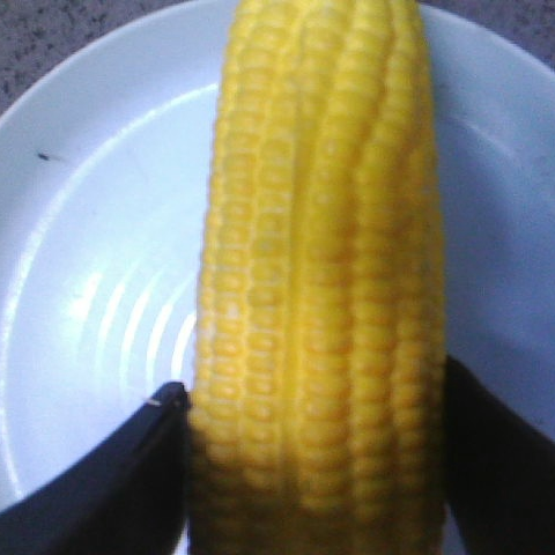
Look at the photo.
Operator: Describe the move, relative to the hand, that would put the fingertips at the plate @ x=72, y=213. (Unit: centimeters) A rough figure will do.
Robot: Roughly 6 cm to the left, 3 cm up and 5 cm forward.
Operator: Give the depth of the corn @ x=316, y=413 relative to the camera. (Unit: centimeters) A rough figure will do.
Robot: The camera is 9 cm from the corn.
